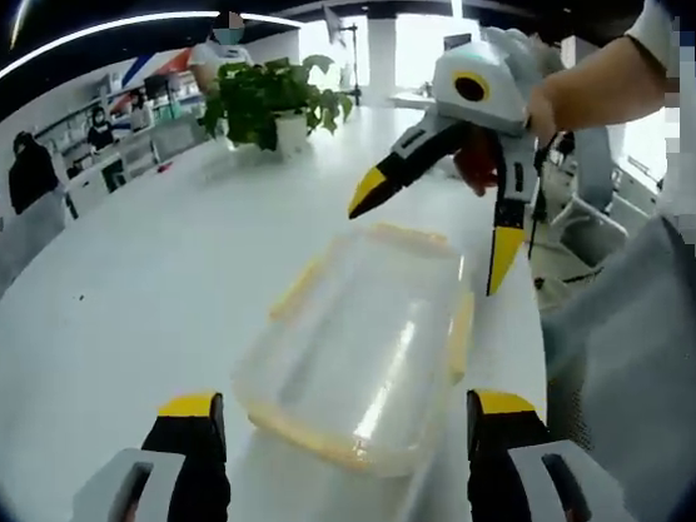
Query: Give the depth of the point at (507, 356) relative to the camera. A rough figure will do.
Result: approximately 20 cm
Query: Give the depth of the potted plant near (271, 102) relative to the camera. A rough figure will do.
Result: approximately 51 cm
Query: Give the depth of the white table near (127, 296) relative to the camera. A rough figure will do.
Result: approximately 26 cm
